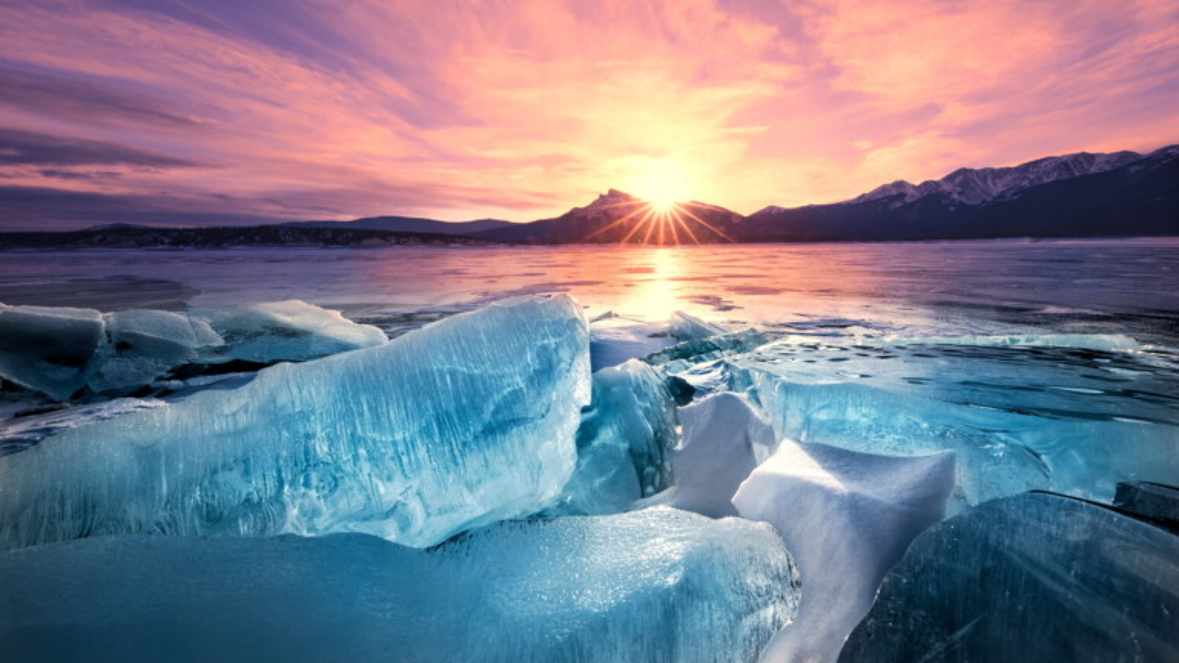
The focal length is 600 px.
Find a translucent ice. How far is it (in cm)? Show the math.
Pixel: (286, 332)
Edge pixels: (192, 313), (384, 335)
Size in the image = √((384 - 192)² + (335 - 313)²) = 193 px
Physical size ≈ 75.0 cm
Distance = focal length × physical size / size in the image = 600 × 75.0 / 193 = 233.2 cm
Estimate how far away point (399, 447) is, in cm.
109.6
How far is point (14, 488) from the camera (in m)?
0.986
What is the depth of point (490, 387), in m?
1.156
